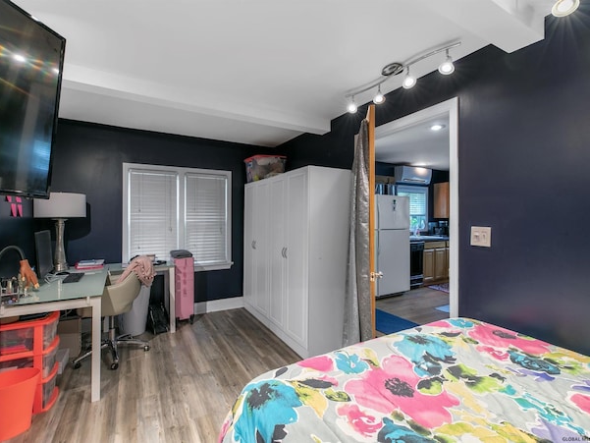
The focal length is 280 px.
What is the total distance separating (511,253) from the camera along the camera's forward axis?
171cm

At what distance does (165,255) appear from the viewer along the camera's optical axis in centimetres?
374

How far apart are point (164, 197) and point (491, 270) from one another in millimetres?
3598

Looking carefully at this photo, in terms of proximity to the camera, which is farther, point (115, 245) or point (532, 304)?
point (115, 245)

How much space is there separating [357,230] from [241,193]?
242 centimetres

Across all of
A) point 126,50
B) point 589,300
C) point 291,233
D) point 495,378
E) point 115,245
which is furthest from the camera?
point 115,245

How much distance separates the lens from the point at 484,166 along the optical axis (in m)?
1.84

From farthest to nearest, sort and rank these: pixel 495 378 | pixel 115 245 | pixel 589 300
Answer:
pixel 115 245 → pixel 589 300 → pixel 495 378

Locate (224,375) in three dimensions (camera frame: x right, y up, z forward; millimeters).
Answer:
(-622, -1351, 2463)

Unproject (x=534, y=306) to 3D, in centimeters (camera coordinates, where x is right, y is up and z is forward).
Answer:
(135, -48, 161)

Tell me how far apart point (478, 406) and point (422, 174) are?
539cm

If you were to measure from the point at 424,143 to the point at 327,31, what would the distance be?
275cm

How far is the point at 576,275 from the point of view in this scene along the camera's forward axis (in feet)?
4.77

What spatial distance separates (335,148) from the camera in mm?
3194

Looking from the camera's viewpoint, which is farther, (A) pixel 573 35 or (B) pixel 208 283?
(B) pixel 208 283

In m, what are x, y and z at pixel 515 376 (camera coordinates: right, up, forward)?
(0.88, -0.62, 1.14)

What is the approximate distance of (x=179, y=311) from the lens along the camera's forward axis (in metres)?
3.49

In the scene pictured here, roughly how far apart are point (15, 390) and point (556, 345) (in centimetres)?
306

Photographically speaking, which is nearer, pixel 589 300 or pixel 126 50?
pixel 589 300

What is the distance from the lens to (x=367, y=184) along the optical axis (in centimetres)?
220

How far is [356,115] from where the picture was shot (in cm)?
289

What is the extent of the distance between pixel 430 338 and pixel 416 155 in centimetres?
391

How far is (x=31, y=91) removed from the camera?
1282mm
